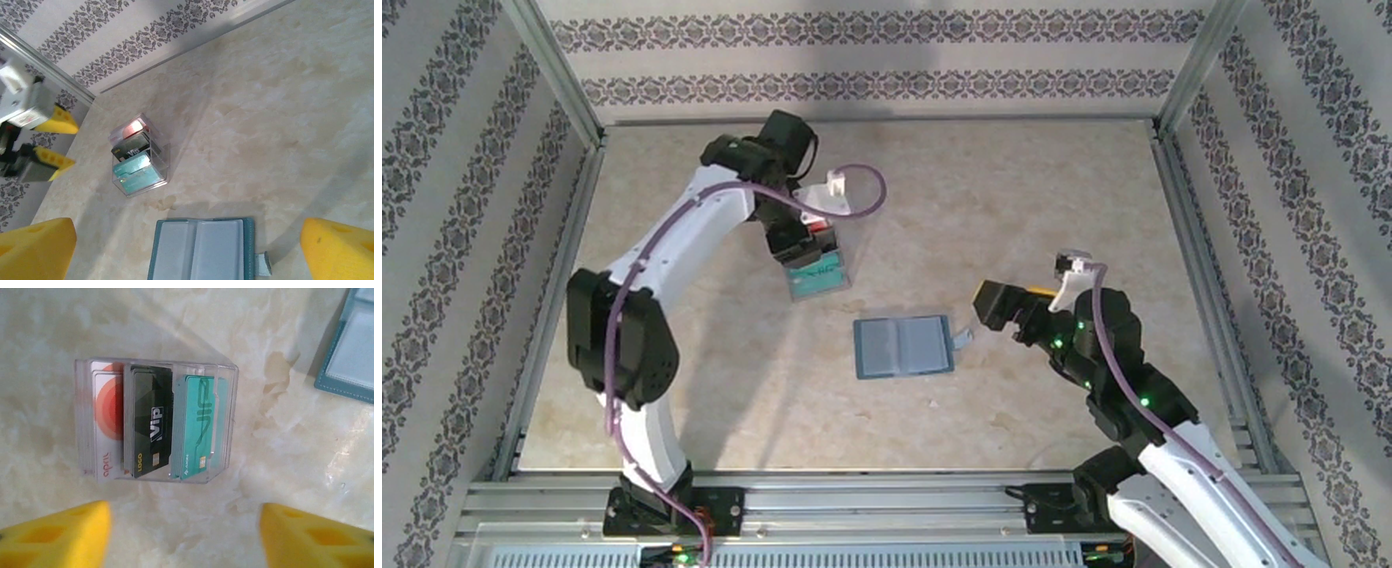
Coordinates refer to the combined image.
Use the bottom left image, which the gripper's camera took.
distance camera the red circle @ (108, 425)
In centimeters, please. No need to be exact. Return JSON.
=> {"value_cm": 18}
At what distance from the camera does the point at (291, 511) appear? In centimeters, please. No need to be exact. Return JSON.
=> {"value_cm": 8}
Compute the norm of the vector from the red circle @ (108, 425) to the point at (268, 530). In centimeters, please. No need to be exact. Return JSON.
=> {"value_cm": 14}
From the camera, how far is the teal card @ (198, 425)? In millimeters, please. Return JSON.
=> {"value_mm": 195}
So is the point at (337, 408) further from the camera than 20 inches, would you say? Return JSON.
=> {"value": false}
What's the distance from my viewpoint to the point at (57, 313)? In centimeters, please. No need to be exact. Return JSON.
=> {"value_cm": 24}
